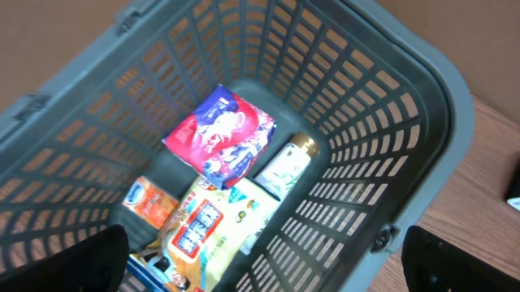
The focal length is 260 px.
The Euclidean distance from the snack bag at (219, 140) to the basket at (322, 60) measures 180 millimetres.
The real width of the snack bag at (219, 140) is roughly 124 millimetres.
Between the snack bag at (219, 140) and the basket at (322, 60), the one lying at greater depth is the snack bag.
